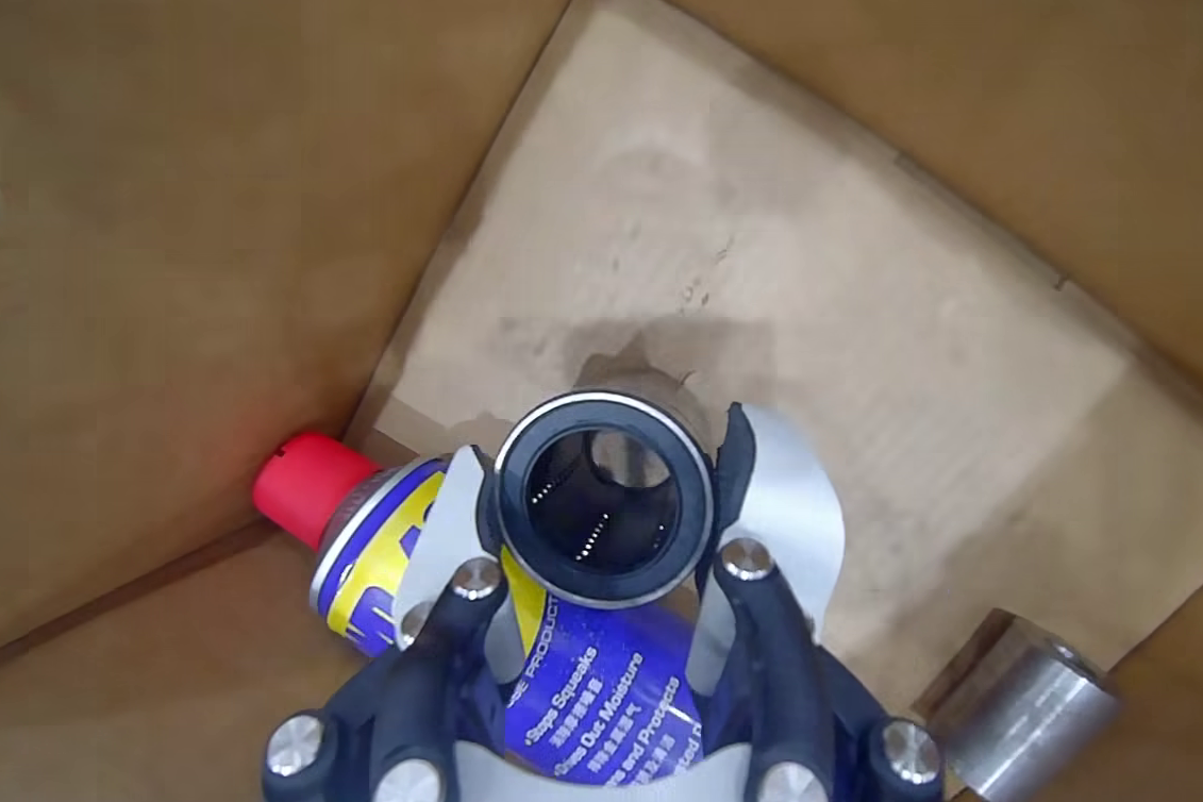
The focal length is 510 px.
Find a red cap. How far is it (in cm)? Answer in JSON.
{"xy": [313, 471], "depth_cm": 15.4}
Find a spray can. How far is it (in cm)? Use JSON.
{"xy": [601, 702], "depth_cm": 13.7}
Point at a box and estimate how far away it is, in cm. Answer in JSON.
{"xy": [709, 155], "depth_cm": 15.3}
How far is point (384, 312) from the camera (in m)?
0.166
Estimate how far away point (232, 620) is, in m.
0.146
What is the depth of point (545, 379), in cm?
18.0
